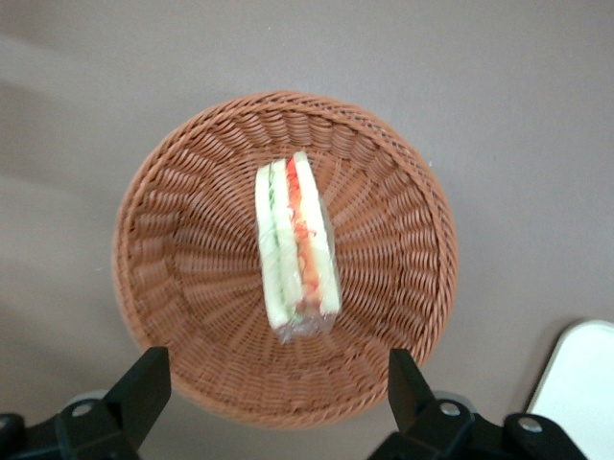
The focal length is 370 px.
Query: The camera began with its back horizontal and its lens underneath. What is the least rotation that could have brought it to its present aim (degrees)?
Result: 8
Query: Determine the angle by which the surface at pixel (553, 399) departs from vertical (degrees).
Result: 89
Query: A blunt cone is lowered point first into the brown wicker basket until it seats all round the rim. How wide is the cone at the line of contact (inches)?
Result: 10.8
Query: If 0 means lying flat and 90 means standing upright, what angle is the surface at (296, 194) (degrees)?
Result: 43
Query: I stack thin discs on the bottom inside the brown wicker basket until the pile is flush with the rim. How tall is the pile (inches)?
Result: 1.7
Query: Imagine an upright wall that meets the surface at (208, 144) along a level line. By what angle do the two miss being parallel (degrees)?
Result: 28
